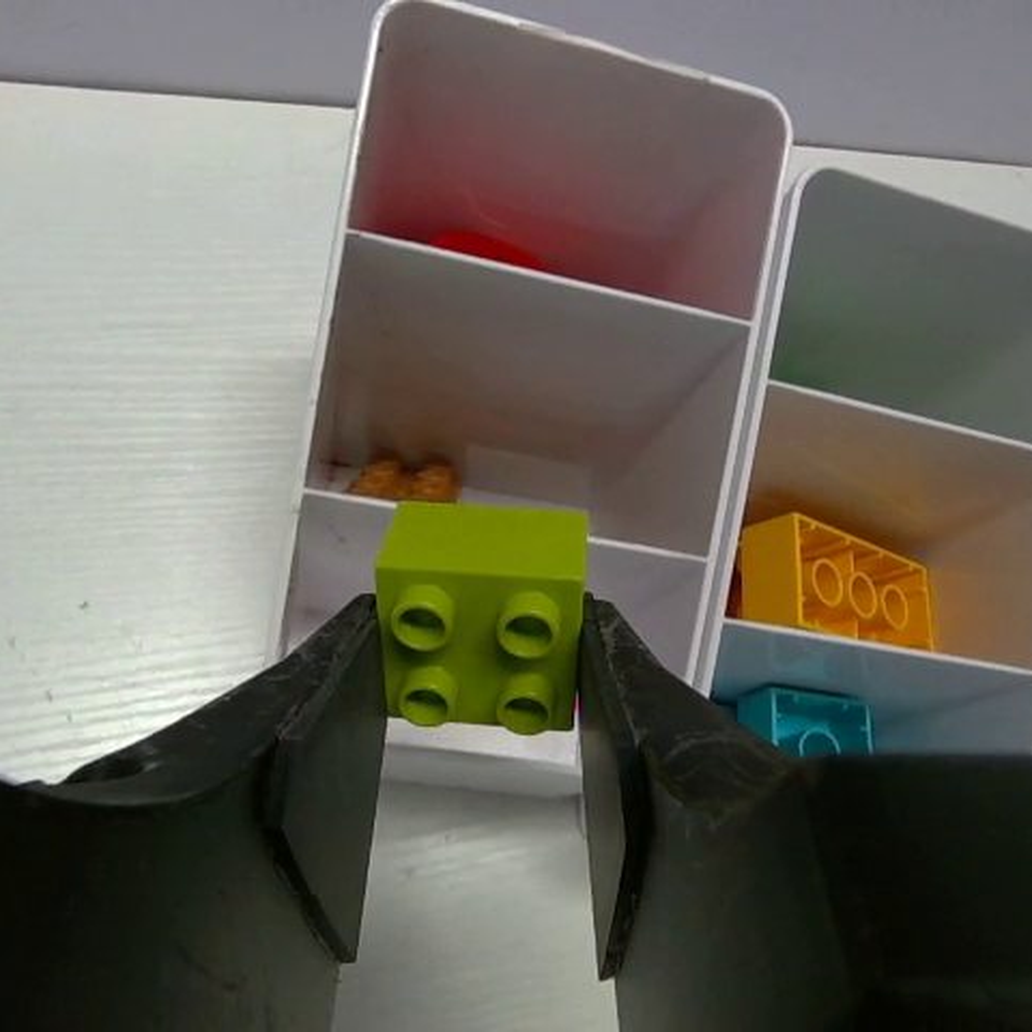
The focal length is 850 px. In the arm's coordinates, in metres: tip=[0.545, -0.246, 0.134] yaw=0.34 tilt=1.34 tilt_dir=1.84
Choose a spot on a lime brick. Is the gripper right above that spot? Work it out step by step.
Lime brick: pixel (480, 581)
Going straight down, the gripper lands at: (484, 619)
Error right in the picture ≈ -0.006 m
Error up in the picture ≈ -0.001 m
Picture right, in the arm's axes = (cos(yaw), sin(yaw)) = (cos(0.34), sin(0.34)) = (0.943, 0.333)
Picture up, in the arm's axes = (-sin(yaw), cos(yaw)) = (-0.333, 0.943)
Move = error right × picture right + error up × picture up = -0.006 × (0.943, 0.333) + (-0.001) × (-0.333, 0.943) = (-0.005, -0.003) m
Target = tip + move = (0.545, -0.246) + (-0.005, -0.003) = (0.540, -0.249) m
Distance to move = √((-0.005)² + (-0.003)²) = 0.006 m
Lined up (within 0.02 m)? 0.006 < 0.02, so yes
